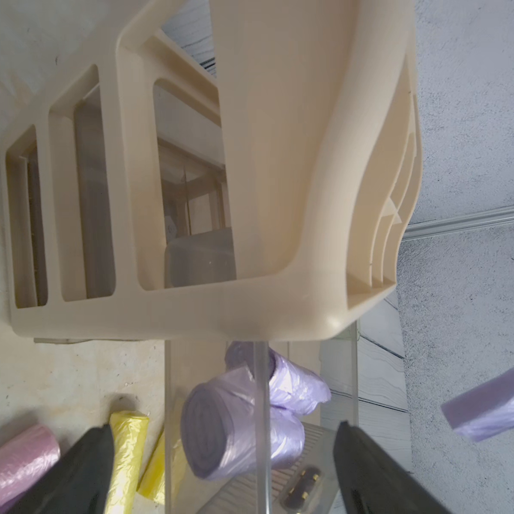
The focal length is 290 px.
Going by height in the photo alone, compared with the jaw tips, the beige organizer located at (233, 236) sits higher.
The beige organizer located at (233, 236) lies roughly 66 mm from the fingertips.
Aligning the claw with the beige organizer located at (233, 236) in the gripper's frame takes 7 mm right and 48 mm up.
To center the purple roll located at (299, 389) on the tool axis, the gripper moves 58 mm right and 73 mm down.
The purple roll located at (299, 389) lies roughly 126 mm from the fingertips.
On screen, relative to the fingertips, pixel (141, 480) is lower.
